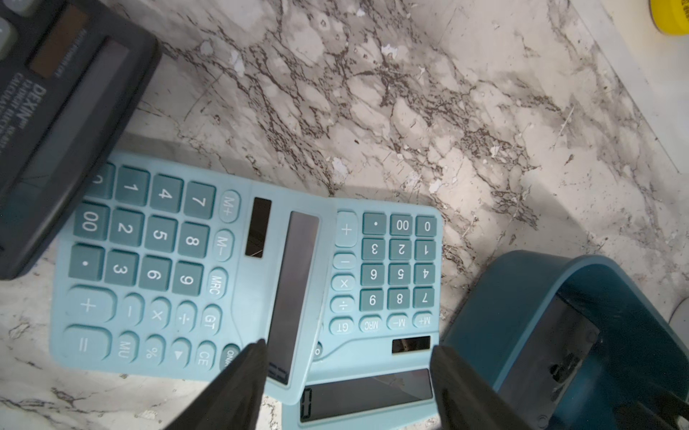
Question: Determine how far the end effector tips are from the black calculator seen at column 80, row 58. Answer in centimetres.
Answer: About 16.8 cm.

